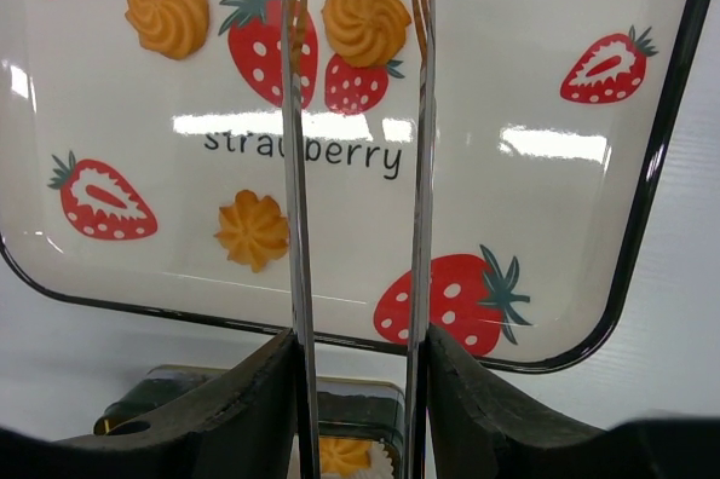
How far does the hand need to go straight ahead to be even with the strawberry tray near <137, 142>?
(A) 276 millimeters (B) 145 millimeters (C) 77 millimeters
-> B
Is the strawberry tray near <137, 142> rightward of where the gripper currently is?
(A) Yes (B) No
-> B
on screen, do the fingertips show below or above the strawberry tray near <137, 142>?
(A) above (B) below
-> B
